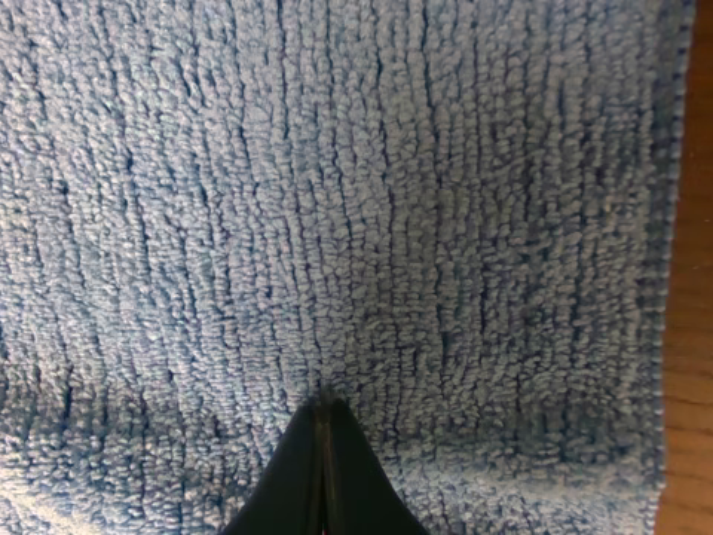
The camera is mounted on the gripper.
In this image, the depth of point <382, 430> is roughly 9.2 cm.
In this image, the depth of point <106, 42> is roughly 7.5 cm.
In this image, the depth of point <661, 335> is roughly 8.5 cm.
In this image, the depth of point <45, 60> is roughly 7.7 cm.
